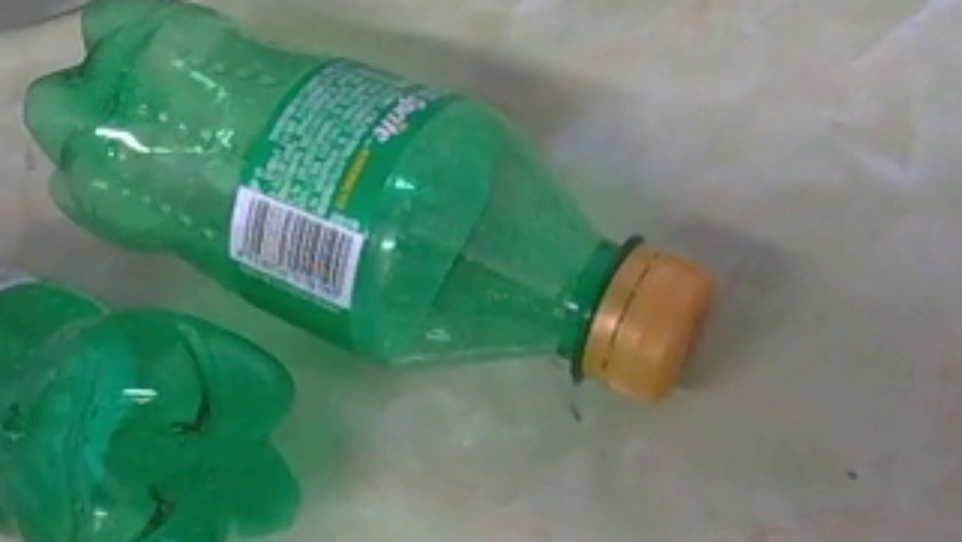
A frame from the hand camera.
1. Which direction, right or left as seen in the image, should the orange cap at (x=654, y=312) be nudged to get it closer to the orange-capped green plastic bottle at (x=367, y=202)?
left
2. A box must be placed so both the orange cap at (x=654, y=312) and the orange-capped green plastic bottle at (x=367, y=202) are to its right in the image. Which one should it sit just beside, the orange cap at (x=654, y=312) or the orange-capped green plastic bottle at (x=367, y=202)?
the orange-capped green plastic bottle
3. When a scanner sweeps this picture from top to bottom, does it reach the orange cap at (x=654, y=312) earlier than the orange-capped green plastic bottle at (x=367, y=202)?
no
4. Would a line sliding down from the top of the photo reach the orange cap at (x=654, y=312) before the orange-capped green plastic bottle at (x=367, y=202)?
no
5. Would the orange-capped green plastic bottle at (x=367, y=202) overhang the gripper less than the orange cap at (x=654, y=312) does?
no
